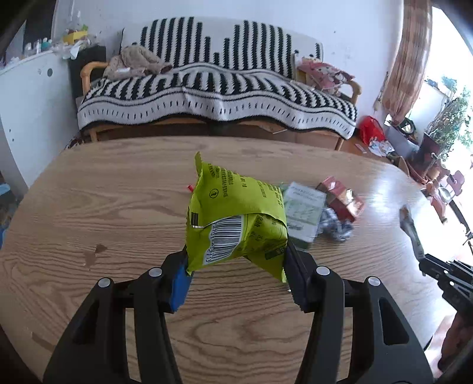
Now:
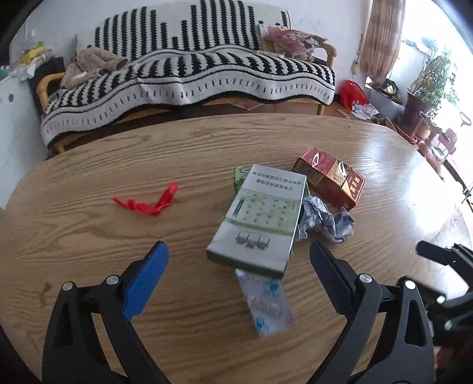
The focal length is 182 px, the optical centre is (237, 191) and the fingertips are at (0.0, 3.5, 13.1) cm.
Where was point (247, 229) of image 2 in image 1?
[289, 219]
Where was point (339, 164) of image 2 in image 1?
[348, 190]
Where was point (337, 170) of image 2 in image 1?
[346, 195]
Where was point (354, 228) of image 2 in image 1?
[354, 234]
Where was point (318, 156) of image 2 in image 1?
[334, 183]
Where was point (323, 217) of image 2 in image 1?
[333, 221]
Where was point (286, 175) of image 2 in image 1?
[313, 191]
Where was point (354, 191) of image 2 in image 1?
[356, 210]
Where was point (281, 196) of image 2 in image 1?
[309, 203]
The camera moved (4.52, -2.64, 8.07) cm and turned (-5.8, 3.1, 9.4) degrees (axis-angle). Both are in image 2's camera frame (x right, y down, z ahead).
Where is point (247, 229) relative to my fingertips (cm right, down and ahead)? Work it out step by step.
Same point in image 1: (289, 219)
Lens distortion: small
Corrected for the turn = (289, 219) rotated by (5.8, -3.1, -9.4) degrees = (280, 192)
Disparity in y = 192 - 229 = -37 px
Pixels from centre = 192 - 191 = 1 px
Depth = (focal length × move down - pixels from centre × move ahead) / disparity = (182 × (-2.64) - 1 × 8.07) / (-37) = (-480.48 - 8.07) / (-37) = -488.55 / (-37) = 13.2 cm
Right of the camera = (x - centre x) × depth / focal length = (247 - 237) × 13.2 / 182 = 0.7 cm
Down from the camera = (y - centre y) × depth / focal length = (229 - 191) × 13.2 / 182 = 2.8 cm
From the fingertips = (right, down, depth) - fingertips = (0.7, 2.8, 13.2) - (0.0, 3.5, 13.1) = (0.7, -0.7, 0.1) cm
Between the fingers? yes
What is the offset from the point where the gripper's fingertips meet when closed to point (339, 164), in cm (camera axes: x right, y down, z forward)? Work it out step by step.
Same point in image 1: (348, 190)
Lens distortion: too large to triangulate
Depth ≈ 21.9 cm
Right of the camera ≈ 14.0 cm
Down from the camera ≈ -3.8 cm
From the fingertips = (right, down, depth) - fingertips = (14.0, -3.8, 21.9) - (0.0, 3.5, 13.1) = (14.0, -7.3, 8.8) cm
Between the fingers? no
